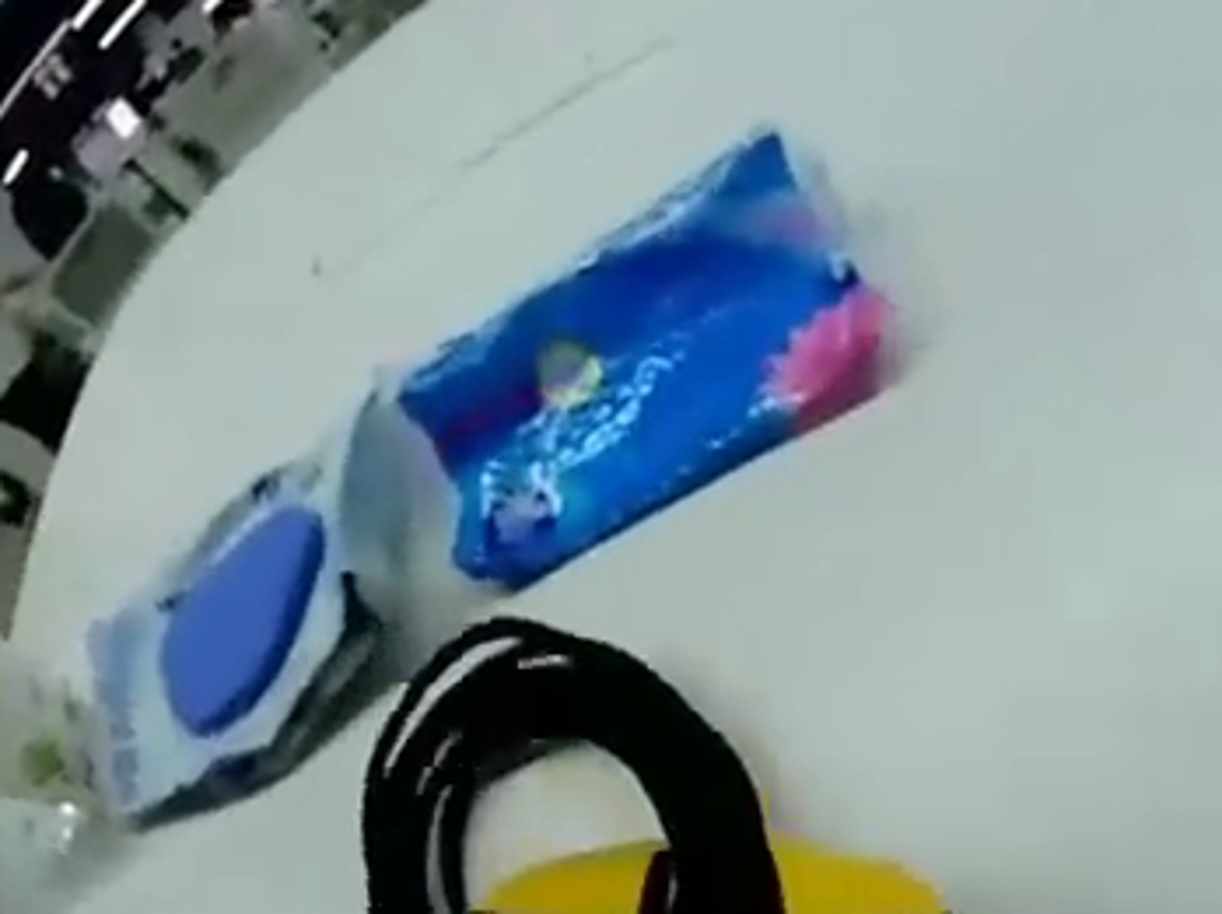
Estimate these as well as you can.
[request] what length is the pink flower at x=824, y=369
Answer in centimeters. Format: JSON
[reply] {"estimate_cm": 3.4}
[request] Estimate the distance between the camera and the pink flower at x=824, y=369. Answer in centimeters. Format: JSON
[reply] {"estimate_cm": 17.4}
